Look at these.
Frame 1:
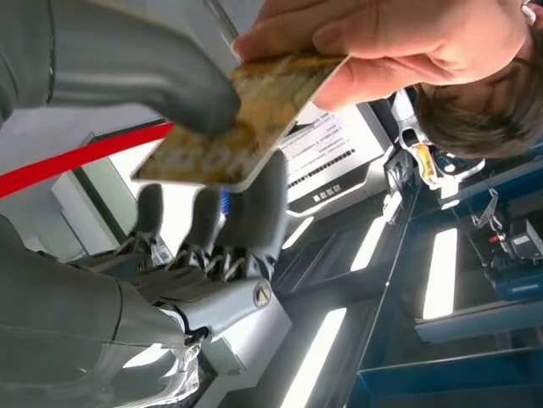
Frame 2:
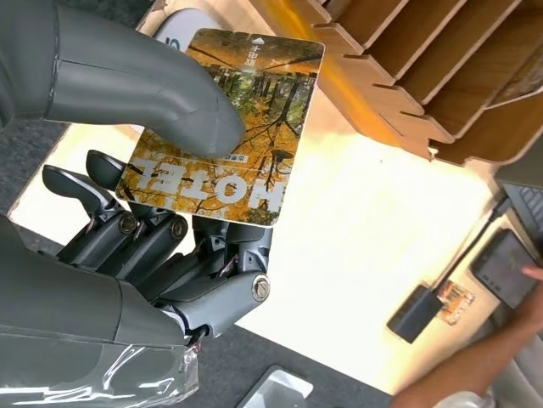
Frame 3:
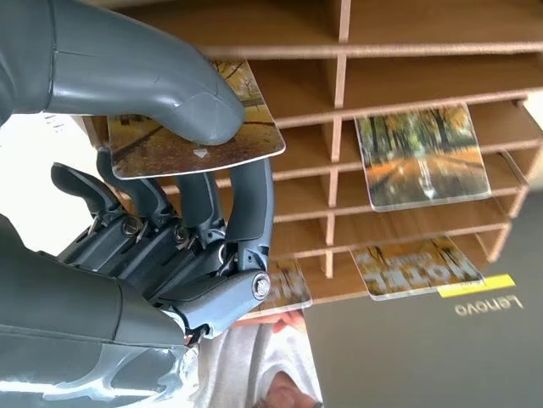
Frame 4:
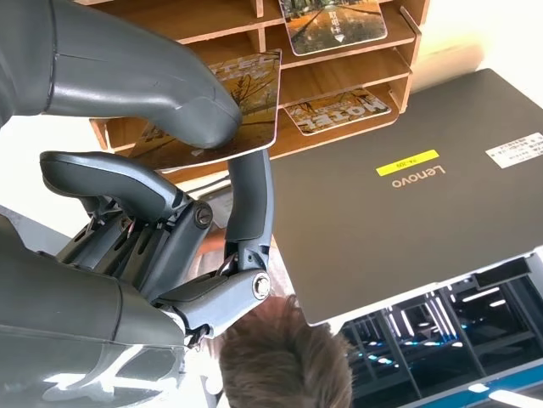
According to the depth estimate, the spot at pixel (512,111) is 0.46 metres from the camera.
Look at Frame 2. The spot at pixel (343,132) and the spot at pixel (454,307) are 0.32 metres apart.
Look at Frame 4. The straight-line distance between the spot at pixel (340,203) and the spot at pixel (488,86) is 0.26 metres.
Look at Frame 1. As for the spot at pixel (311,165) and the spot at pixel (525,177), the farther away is the spot at pixel (311,165).
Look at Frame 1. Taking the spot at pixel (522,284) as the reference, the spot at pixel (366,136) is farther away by 3.52 metres.
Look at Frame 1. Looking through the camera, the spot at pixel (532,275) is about 1.80 metres away.
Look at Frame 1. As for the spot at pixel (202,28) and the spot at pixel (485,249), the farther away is the spot at pixel (485,249).
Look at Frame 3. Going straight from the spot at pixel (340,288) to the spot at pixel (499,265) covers 0.26 metres.
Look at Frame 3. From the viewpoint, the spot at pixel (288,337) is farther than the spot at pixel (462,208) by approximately 0.49 metres.
